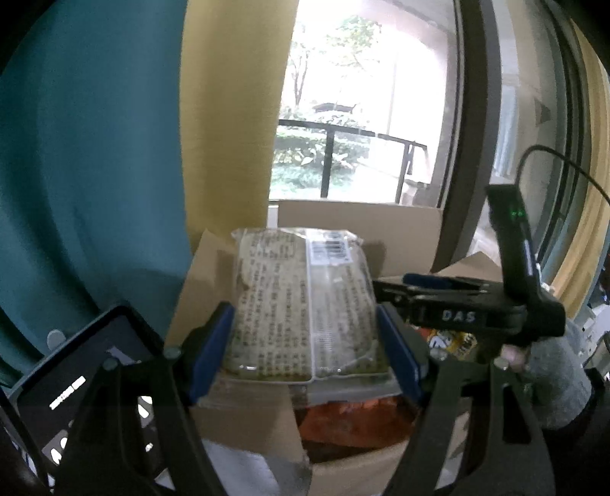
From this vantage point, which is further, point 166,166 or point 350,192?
point 350,192

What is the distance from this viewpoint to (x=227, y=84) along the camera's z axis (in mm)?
140

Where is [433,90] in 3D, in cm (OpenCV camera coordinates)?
(113.3, -134.6, 145.1)

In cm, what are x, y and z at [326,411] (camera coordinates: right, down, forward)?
(2.8, 19.1, 22.0)

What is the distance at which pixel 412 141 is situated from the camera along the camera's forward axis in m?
1.82

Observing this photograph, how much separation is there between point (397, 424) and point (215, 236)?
0.30m

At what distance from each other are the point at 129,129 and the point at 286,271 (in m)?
0.12

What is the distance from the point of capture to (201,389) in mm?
66

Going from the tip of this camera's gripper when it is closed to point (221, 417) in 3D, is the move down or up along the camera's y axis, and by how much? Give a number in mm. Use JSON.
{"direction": "down", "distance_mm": 58}

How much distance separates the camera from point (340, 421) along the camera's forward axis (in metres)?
0.21

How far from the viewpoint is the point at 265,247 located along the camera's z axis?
5.69 inches

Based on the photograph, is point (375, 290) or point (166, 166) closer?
point (166, 166)

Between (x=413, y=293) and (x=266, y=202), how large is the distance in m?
0.16

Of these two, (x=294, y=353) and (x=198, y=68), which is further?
(x=198, y=68)

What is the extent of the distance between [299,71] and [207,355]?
6.017 ft

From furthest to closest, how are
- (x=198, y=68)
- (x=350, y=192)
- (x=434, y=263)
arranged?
(x=350, y=192) → (x=434, y=263) → (x=198, y=68)

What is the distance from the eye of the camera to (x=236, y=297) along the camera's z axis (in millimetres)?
119

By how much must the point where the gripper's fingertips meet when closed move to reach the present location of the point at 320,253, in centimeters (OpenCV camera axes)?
(1.1, -3.1, 1.1)

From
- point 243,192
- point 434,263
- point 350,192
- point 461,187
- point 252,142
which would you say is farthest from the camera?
point 350,192

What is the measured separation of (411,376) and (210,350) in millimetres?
76

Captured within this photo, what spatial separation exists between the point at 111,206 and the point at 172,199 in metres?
0.04

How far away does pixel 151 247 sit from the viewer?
0.461 ft

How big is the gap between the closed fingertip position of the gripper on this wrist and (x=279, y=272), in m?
0.02

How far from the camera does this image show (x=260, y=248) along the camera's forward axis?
144 mm

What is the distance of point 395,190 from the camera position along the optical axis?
6.572 feet

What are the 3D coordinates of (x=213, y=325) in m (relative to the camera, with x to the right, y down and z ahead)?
(-0.038, 0.034, 0.091)

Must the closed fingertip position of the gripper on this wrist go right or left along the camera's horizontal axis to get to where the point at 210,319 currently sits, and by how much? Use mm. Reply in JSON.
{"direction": "left", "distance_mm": 41}
